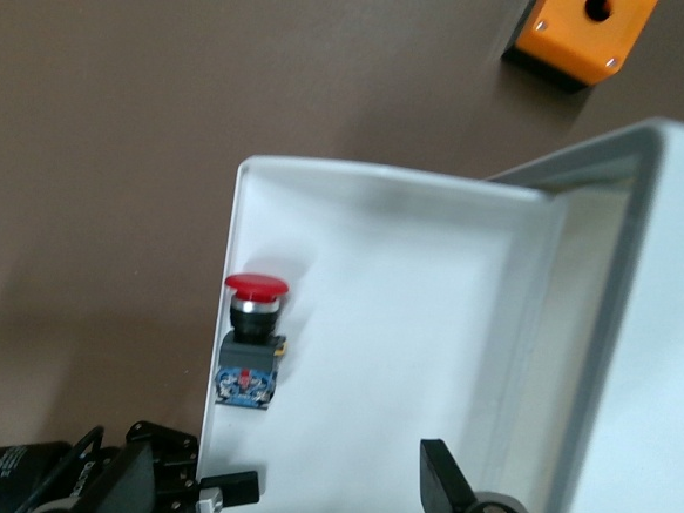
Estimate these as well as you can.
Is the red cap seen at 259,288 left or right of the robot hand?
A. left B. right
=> A
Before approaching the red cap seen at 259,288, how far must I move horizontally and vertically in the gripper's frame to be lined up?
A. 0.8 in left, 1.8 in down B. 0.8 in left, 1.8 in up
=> B
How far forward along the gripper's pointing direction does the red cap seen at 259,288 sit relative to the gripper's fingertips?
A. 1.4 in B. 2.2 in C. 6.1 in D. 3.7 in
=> D
